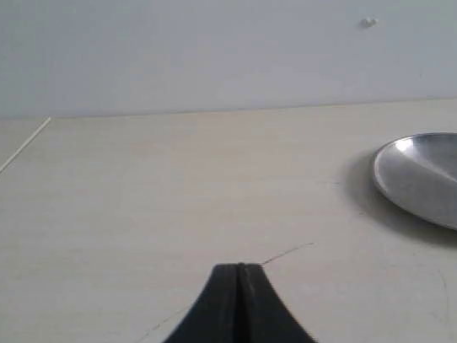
Along the approach axis, how far is the plate at 448,180 ahead of the jaws in inches? Round it.
Answer: 13 inches
Does the plate at 448,180 lie on the left-hand or right-hand side of the gripper?
Answer: Right
